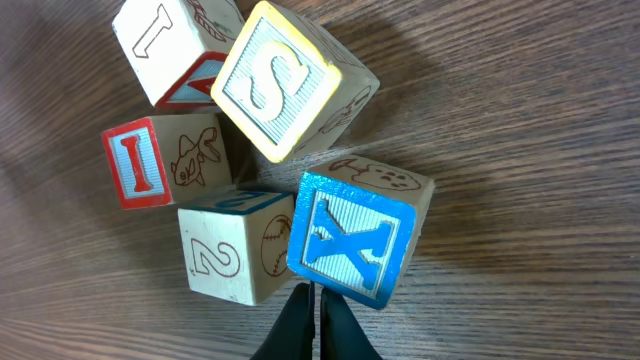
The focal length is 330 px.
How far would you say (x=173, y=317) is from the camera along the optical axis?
17.2cm

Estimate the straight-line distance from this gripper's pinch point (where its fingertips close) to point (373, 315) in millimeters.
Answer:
33

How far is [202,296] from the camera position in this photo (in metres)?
0.157

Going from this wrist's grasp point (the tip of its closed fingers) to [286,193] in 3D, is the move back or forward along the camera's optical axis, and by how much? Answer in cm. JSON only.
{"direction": "forward", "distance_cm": 2.3}

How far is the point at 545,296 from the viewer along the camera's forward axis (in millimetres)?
90

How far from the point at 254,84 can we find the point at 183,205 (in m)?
0.052

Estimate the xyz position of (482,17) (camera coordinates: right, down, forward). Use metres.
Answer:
(0.043, -0.042, 0.083)

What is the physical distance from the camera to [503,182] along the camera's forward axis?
0.290 ft

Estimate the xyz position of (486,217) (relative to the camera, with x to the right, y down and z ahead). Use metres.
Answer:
(0.048, 0.011, 0.092)

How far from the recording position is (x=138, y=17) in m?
0.096

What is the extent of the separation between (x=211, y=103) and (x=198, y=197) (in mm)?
35

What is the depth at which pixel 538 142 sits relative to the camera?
3.27 inches

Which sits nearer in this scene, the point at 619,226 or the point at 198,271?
the point at 619,226

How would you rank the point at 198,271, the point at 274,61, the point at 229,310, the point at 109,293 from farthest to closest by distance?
the point at 109,293 > the point at 229,310 > the point at 198,271 > the point at 274,61

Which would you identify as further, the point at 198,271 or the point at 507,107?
the point at 198,271

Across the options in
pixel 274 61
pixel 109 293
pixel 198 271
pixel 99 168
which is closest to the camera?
pixel 274 61

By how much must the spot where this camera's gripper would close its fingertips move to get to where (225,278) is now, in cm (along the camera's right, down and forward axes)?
(-2.9, -0.3, 0.8)

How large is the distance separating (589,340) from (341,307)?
7.1 centimetres

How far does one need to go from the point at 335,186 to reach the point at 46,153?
208 mm

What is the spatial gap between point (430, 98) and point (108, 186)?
16.8 centimetres

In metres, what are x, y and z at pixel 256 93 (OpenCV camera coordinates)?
(-0.015, -0.022, 0.083)

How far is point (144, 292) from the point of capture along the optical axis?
17.9 cm

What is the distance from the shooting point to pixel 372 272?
7.6cm

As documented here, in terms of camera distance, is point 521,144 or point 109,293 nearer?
point 521,144

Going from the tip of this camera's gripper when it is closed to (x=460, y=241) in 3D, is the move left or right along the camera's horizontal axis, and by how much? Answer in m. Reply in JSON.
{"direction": "right", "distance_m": 0.043}

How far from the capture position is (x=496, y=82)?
0.084m
